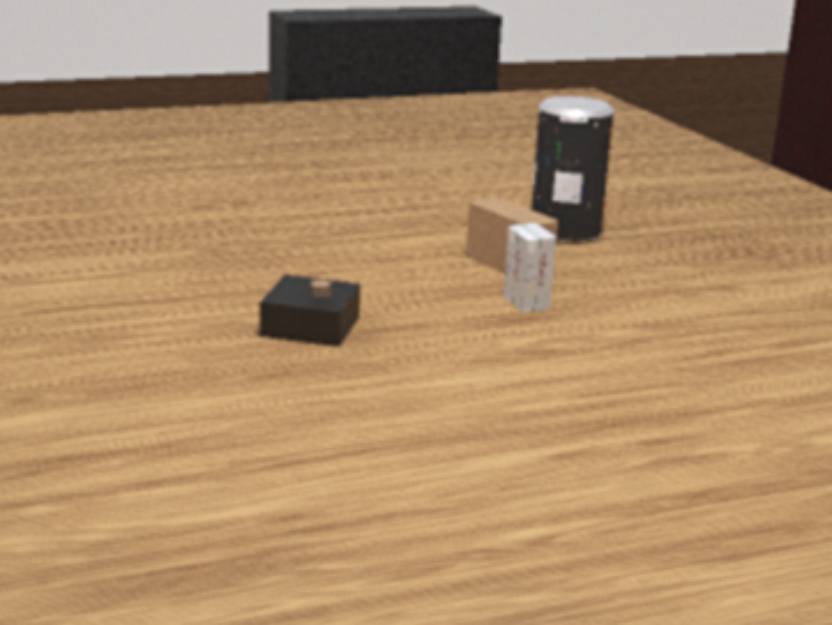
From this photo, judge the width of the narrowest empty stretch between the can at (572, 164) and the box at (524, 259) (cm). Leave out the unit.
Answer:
13.2
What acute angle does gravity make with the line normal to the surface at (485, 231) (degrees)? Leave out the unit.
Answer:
90
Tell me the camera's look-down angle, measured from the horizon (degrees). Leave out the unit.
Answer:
22
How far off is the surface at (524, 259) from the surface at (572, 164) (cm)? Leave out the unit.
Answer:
17.3
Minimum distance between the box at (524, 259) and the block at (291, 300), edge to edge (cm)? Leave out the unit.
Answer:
12.5
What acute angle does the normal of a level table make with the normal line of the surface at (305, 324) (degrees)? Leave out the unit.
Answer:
90
